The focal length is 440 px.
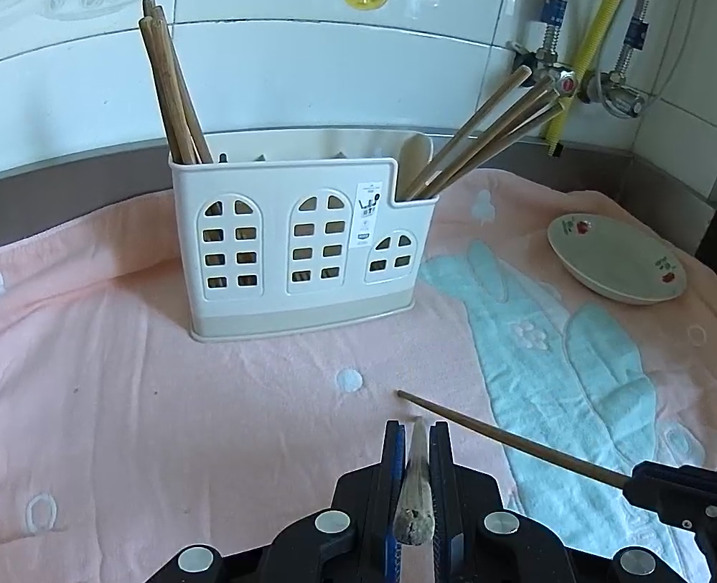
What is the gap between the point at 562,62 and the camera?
462 mm

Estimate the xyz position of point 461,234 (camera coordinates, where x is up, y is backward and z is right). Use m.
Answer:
(0.068, -0.504, 0.119)

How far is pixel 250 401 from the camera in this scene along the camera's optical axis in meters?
0.287

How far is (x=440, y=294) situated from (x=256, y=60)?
11.04 inches

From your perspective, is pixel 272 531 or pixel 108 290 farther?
pixel 108 290

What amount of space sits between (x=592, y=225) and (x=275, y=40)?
447 mm

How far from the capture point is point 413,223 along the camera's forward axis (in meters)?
0.332

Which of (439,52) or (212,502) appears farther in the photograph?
(439,52)

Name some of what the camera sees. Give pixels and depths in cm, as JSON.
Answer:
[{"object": "white utensil holder", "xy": [292, 247], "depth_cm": 30.2}, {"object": "pink towel", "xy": [91, 361], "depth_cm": 29.3}, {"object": "small dish", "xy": [619, 258], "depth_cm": 48.8}]

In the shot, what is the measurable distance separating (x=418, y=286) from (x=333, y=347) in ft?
0.391

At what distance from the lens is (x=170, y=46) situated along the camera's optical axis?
18.8 centimetres

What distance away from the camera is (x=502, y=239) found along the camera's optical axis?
504 millimetres

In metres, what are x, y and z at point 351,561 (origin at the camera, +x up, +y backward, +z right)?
(-0.049, -0.071, -0.003)

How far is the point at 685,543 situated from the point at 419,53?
1.623 ft

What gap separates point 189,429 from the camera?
10.33 inches

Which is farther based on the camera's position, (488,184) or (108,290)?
(488,184)

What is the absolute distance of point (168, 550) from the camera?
195mm

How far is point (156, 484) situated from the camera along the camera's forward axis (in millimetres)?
227
